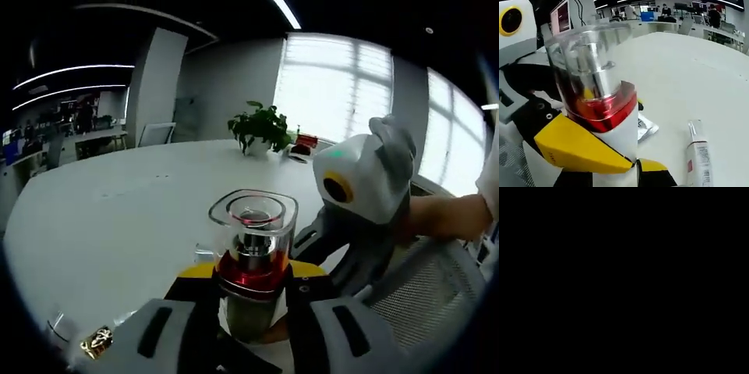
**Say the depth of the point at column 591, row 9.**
3.51 m

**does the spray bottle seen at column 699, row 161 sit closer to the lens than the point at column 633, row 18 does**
Yes

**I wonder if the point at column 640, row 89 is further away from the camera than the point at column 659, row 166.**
Yes

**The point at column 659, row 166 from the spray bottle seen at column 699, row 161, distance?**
0.07 m

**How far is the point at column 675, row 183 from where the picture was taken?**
0.06 m

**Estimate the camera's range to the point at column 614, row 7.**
4.45 m

